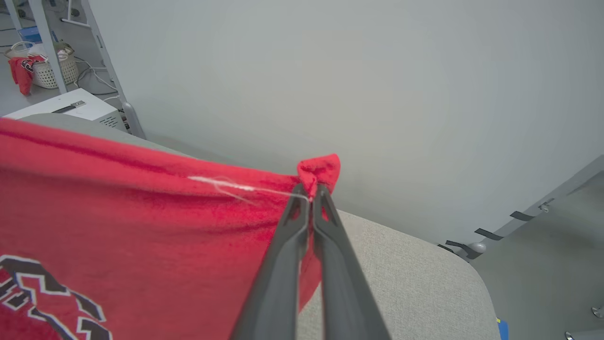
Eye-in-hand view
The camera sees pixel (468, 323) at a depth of 355 mm.
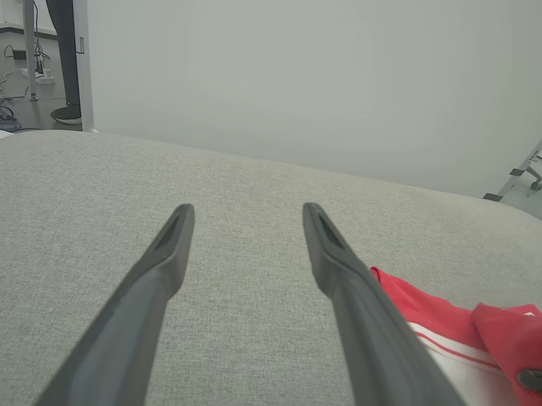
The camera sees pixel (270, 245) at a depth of 300 mm.
